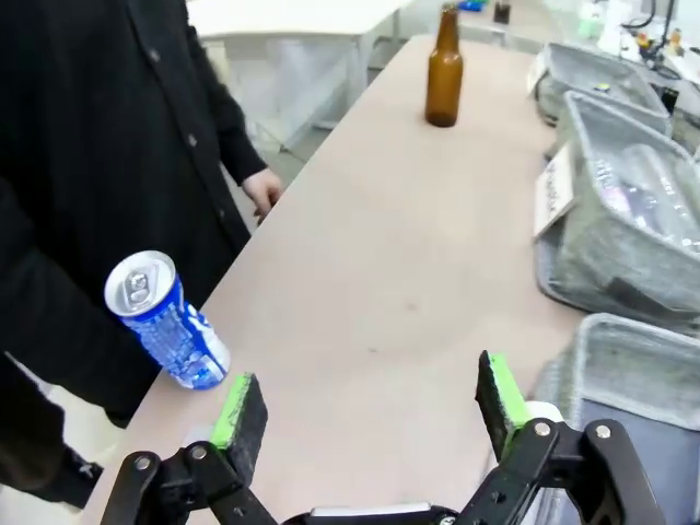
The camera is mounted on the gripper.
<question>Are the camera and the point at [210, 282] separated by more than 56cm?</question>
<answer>Nope.</answer>
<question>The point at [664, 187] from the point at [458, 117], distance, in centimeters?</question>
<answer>33.6cm.</answer>
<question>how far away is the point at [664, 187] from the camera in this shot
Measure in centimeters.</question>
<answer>38.2cm.</answer>
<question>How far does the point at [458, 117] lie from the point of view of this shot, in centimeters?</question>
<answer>59.1cm.</answer>
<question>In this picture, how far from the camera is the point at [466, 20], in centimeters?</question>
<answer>152.2cm.</answer>
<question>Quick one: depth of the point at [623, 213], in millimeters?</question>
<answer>267mm.</answer>
